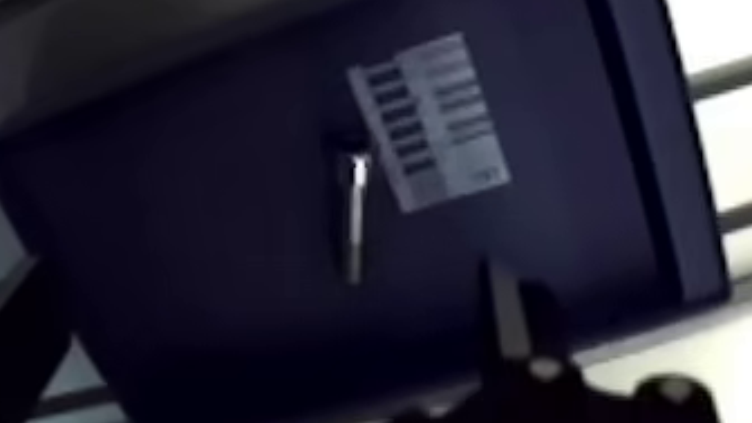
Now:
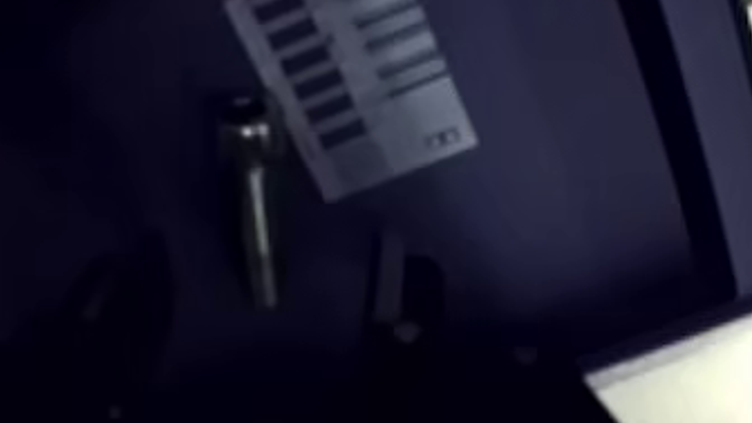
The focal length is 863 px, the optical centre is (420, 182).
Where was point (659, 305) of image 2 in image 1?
[632, 307]
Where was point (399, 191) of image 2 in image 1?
[453, 209]
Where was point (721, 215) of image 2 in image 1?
[673, 242]
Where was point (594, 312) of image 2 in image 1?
[584, 308]
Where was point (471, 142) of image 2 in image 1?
[505, 179]
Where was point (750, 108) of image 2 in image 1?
[695, 169]
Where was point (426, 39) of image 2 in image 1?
[481, 106]
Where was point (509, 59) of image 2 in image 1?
[536, 125]
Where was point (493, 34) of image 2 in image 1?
[526, 107]
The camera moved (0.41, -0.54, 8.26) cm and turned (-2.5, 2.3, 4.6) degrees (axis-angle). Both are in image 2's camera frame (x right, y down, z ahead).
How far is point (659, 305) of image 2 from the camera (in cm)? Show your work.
In image 1: (632, 307)
Lens distortion: too large to triangulate
Depth by eye ≈ 20.0 cm
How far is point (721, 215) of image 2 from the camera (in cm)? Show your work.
In image 1: (673, 242)
Lens distortion: too large to triangulate
Depth by eye ≈ 16.8 cm
